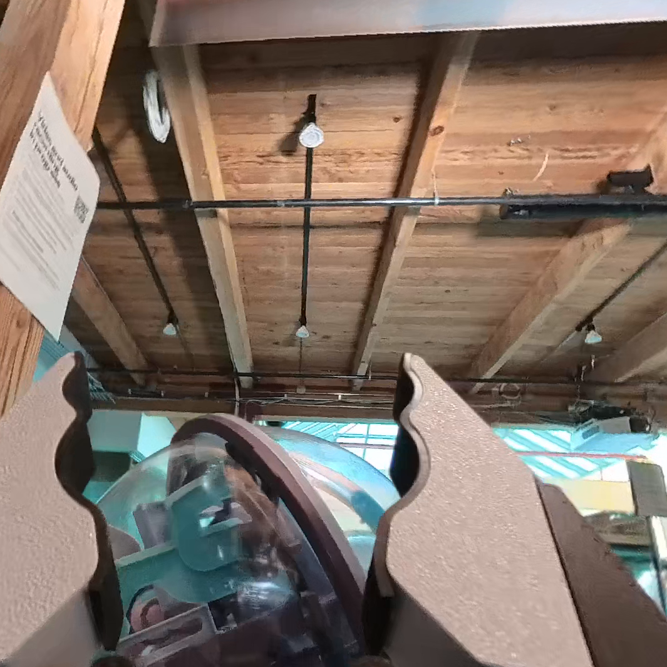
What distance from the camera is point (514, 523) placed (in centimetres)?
8.2

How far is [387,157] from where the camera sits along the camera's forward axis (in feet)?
10.750

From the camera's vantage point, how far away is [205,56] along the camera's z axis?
2621 mm

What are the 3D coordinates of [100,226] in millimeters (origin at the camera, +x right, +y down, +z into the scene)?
(-1786, -794, 3667)

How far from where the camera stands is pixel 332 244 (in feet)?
12.991

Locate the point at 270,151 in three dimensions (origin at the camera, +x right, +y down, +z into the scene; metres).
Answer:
(-0.425, -1.059, 3.159)

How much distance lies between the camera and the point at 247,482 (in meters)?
0.139

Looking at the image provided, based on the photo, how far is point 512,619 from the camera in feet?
0.219

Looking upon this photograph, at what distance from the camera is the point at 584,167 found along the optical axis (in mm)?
3416

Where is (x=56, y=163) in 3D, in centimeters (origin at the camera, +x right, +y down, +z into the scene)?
(-57.3, -34.2, 99.0)

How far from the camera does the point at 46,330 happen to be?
93.5 centimetres

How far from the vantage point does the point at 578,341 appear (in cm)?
539.0
